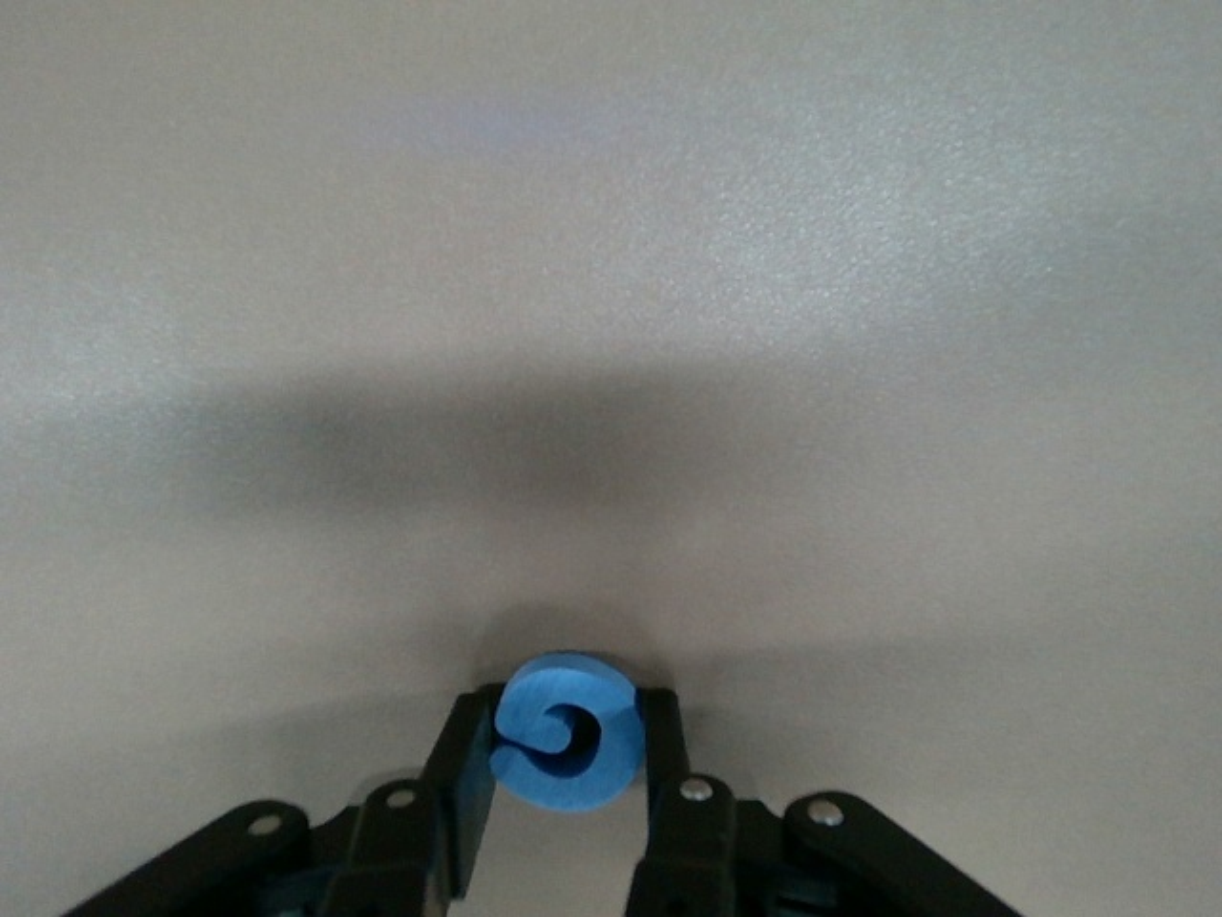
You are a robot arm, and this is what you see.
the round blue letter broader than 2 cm yes
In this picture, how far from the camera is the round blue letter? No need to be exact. 15 cm
